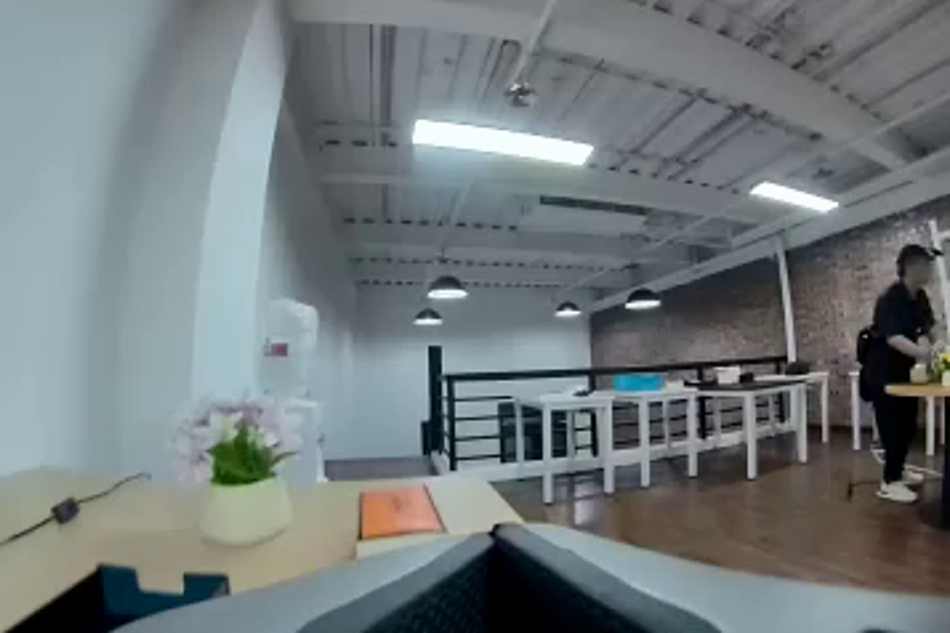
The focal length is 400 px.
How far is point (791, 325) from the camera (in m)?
4.325
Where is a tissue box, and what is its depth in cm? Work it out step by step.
Pixel: (397, 511)
Edges: (360, 516), (437, 508)
Size in the image = √((437 - 360)² + (516 - 508)²) = 77 px
Actual size ≈ 7.9 cm
Depth = focal length · actual size / size in the image = 400 · 7.9 / 77 = 41.0 cm
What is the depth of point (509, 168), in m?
3.414
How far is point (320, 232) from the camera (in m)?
3.475
